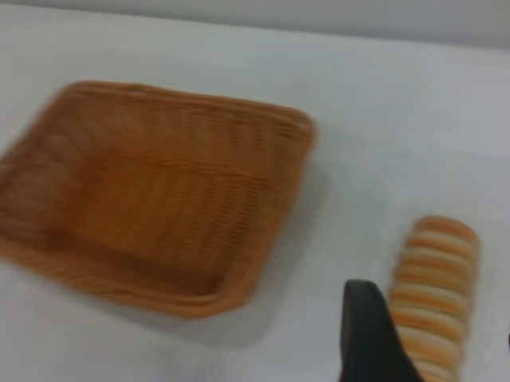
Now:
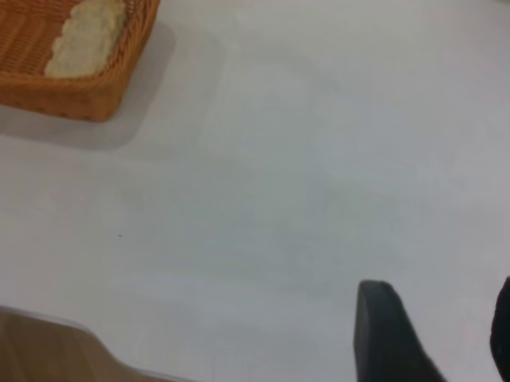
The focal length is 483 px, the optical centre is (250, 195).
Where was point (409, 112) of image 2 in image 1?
out of view
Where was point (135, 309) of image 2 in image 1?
out of view
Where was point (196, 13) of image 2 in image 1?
[356, 148]
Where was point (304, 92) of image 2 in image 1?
[507, 266]
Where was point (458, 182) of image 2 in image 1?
out of view
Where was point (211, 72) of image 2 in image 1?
[373, 233]
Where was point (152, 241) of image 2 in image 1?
out of view
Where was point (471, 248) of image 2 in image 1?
out of view
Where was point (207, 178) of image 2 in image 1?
out of view
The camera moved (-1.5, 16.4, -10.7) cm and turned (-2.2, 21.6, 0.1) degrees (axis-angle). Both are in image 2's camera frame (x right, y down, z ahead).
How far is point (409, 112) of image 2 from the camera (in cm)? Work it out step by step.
Same point in image 1: out of view, so can't triangulate
Estimated depth ≈ 56.9 cm
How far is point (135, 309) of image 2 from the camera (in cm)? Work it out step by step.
Same point in image 1: out of view, so can't triangulate
Estimated depth ≈ 41.7 cm
